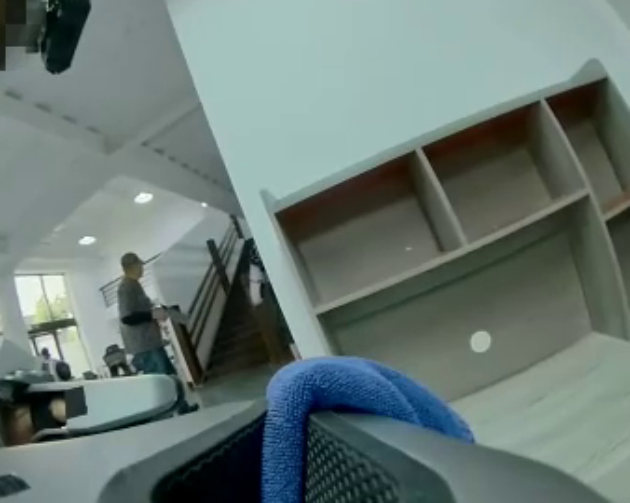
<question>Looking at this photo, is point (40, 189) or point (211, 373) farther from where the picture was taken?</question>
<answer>Point (211, 373)</answer>
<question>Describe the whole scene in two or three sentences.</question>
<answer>A tilted view shows a bright indoor space, with a blue cloth draped over the edge of a dark mesh object in the foreground. Behind it on the right is an empty grey shelving unit with several compartments above a pale surface. On the left, a person in a cap stands near a staircase, with tall windows and ceiling lights further back.</answer>
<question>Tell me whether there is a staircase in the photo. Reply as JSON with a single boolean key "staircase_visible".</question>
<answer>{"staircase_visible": true}</answer>
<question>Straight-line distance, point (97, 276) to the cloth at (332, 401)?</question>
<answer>5.12 m</answer>
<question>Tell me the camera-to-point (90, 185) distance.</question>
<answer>2.04 m</answer>
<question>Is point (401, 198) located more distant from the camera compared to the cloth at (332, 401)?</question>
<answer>Yep</answer>
